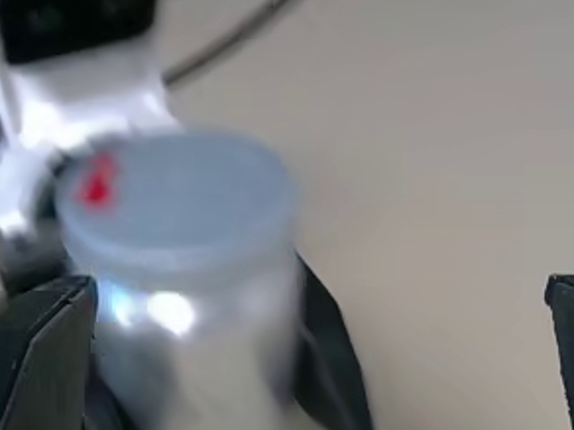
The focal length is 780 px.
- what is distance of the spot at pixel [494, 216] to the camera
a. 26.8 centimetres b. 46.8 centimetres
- b
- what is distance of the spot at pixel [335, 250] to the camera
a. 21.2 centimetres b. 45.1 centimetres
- b
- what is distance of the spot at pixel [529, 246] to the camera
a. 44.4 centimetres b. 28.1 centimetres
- a
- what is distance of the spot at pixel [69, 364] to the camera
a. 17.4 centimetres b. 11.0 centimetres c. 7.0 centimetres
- b
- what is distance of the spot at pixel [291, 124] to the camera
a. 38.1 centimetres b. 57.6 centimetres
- b
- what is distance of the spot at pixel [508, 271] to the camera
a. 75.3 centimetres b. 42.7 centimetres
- b
